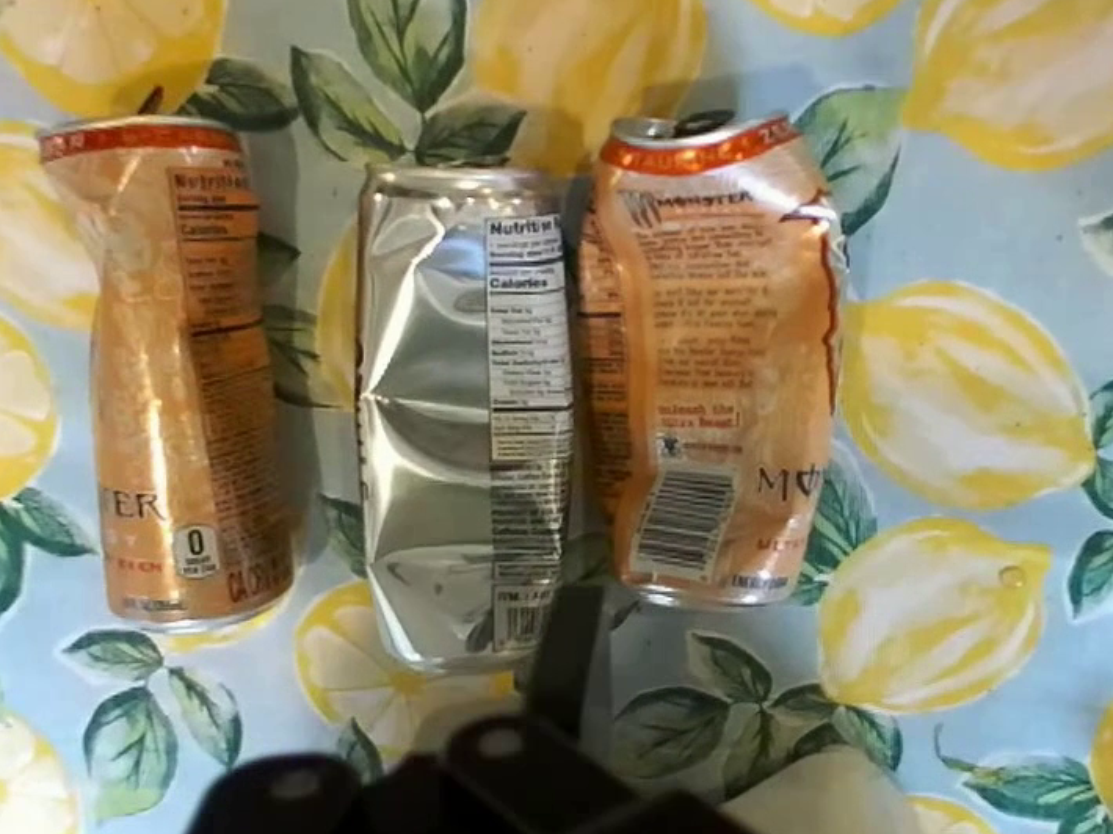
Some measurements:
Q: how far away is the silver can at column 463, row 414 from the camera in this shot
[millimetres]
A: About 346 mm.
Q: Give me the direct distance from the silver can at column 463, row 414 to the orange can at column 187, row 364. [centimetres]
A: About 8.2 cm.
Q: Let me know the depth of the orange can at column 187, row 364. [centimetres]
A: About 34.0 cm.
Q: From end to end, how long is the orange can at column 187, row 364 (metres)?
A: About 0.152 m.
